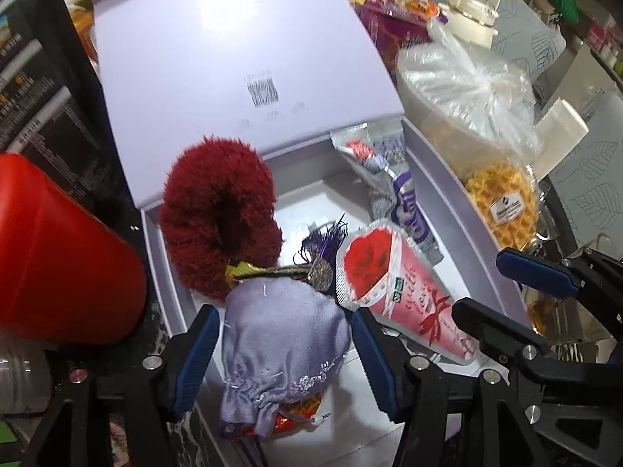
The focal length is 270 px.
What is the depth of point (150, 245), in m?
0.155
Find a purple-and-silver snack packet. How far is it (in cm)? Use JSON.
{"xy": [405, 199], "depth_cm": 16.5}
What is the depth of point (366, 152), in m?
0.176
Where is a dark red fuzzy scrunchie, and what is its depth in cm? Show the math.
Location: (219, 217)
Endpoints: (160, 228), (274, 209)
Size in pixels = sqrt((274 - 160)**2 + (228 - 209)**2) = 116 px
Real size ~ 6.7 cm
Distance from the camera = focal length * real size / size in pixels = 270 * 6.7 / 116 = 15.6 cm
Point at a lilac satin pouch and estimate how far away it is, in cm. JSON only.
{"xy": [284, 333], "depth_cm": 10.5}
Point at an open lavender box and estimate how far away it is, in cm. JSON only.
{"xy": [435, 165], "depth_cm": 18.0}
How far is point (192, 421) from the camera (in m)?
0.161
